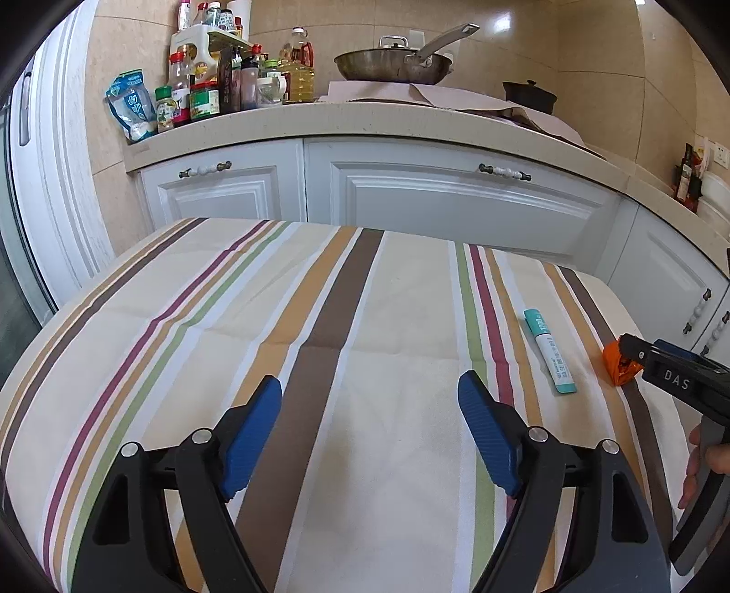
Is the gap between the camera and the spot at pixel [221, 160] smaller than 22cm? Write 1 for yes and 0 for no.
0

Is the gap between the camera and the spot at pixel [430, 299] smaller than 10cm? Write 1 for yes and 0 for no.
0

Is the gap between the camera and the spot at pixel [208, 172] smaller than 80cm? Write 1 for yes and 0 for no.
1

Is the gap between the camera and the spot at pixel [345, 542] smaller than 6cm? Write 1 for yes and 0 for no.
0

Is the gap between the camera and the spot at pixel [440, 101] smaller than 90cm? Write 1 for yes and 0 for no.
1

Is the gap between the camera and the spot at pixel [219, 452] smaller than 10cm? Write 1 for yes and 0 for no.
1

